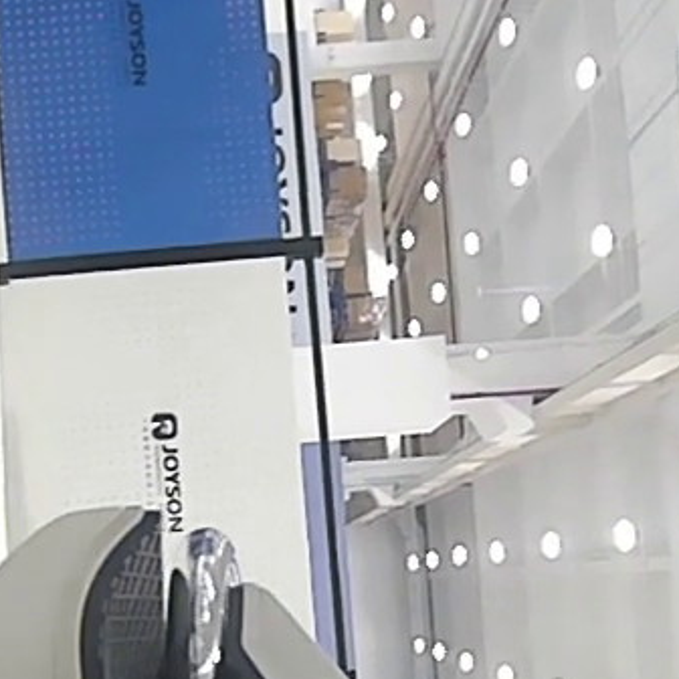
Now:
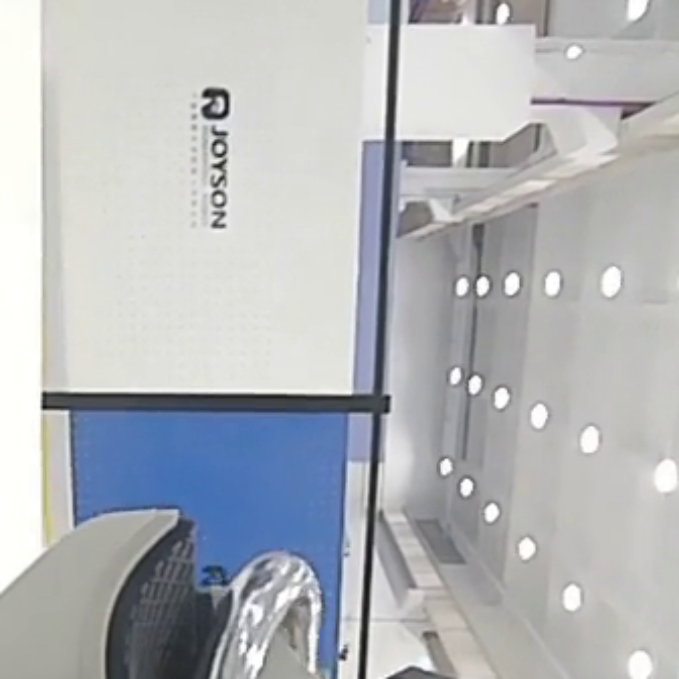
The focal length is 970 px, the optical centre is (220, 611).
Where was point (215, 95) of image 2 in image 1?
[163, 419]
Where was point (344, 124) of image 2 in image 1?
[283, 432]
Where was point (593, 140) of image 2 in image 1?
[511, 424]
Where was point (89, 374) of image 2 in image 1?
hidden
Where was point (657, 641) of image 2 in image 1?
out of view
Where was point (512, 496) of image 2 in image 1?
out of view
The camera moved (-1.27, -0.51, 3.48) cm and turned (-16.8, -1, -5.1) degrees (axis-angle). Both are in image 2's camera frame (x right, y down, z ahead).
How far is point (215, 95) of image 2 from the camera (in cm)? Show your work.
Same point in image 1: (163, 419)
Lens distortion: too large to triangulate
Estimated depth ≈ 269.6 cm
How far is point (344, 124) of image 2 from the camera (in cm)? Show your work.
Same point in image 1: (283, 432)
Lens distortion: too large to triangulate
Estimated depth ≈ 272.2 cm
